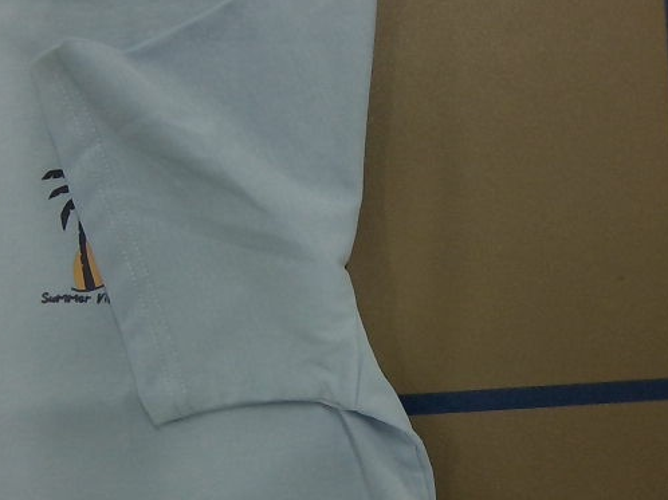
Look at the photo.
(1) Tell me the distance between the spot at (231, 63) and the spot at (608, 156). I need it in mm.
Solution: Approximately 178 mm.
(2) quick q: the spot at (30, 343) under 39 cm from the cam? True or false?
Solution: True.
